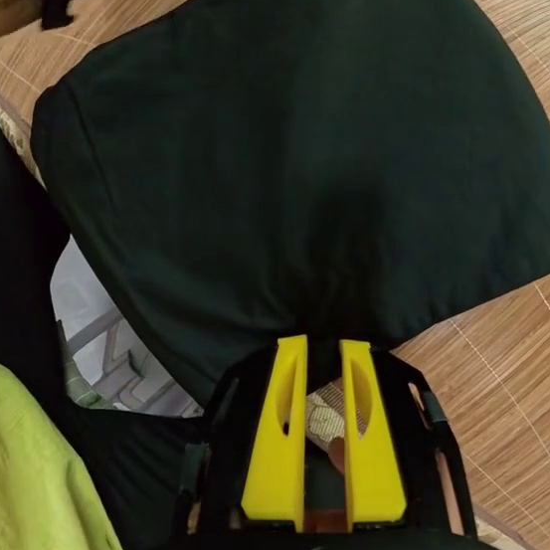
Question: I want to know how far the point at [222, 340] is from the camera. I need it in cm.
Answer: 19.1 centimeters

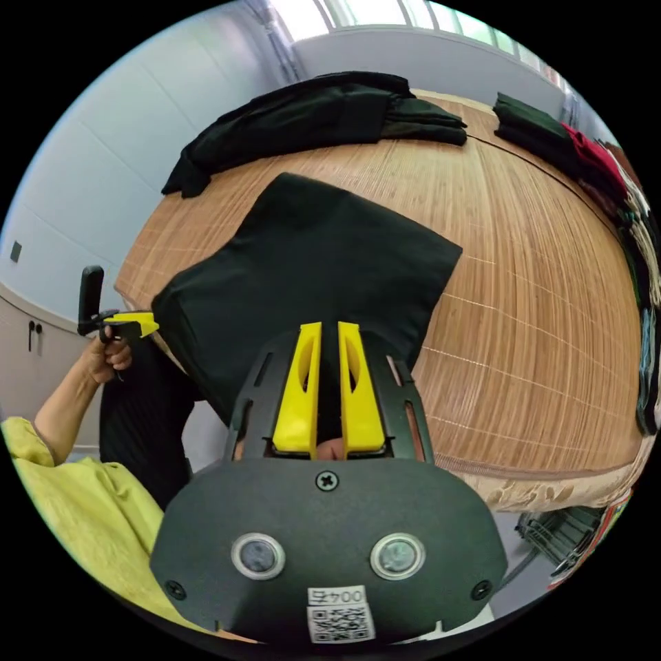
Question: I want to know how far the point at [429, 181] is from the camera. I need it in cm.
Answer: 25.4 centimeters

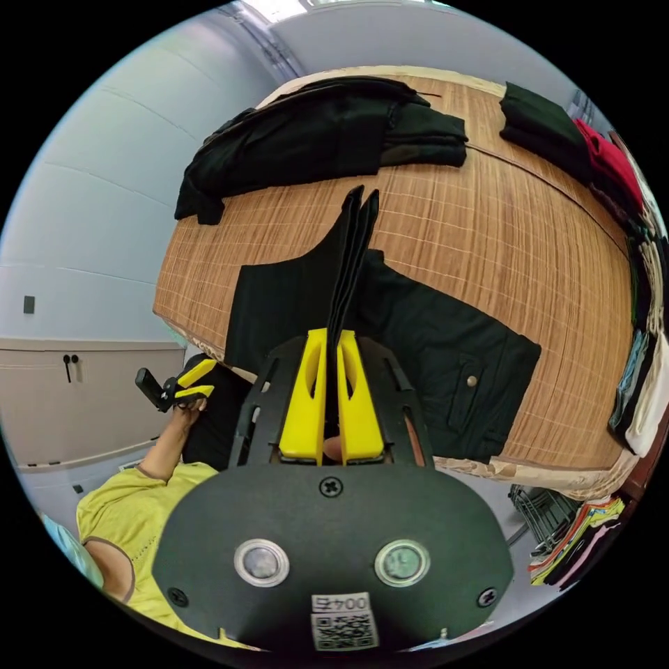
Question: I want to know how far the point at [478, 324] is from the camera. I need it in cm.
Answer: 28.3 centimeters

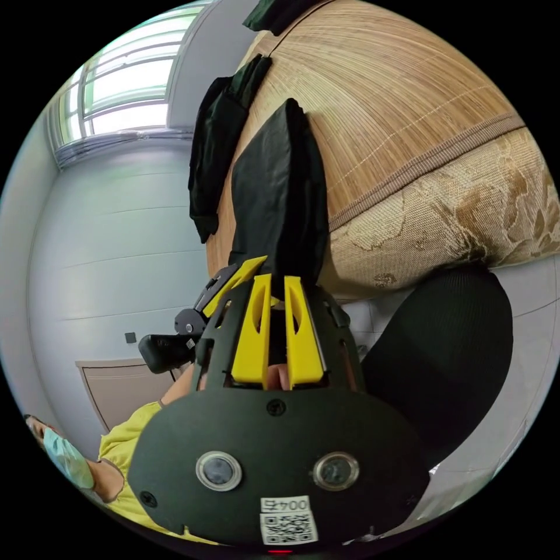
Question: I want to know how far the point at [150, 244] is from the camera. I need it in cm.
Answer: 122.3 centimeters

